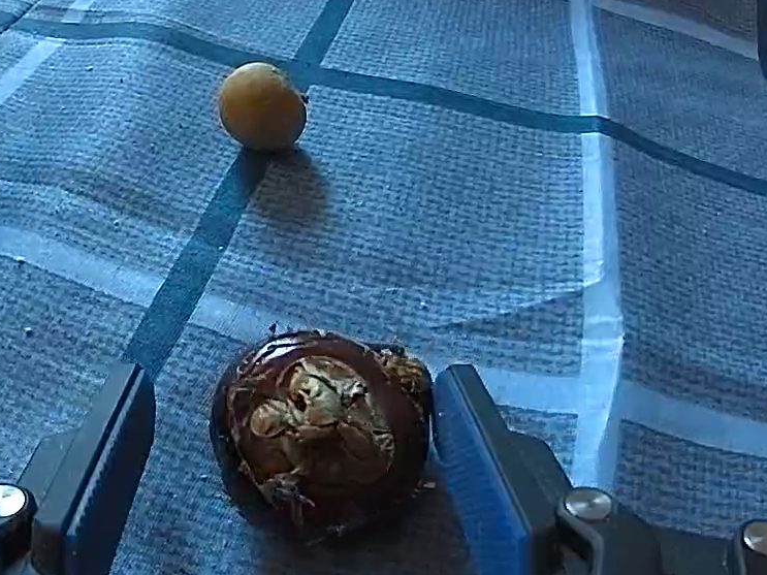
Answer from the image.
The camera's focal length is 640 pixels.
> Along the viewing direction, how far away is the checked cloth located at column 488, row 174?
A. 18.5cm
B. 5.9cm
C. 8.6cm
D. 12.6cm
A.
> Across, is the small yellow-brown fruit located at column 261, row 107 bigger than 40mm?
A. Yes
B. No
B.
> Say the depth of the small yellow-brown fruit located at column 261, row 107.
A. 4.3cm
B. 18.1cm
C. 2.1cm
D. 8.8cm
B.
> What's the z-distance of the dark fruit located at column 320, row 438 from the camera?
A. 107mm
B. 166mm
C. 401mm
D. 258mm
A.
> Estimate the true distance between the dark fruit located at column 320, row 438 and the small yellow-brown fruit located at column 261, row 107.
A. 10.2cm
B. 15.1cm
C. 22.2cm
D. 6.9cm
A.
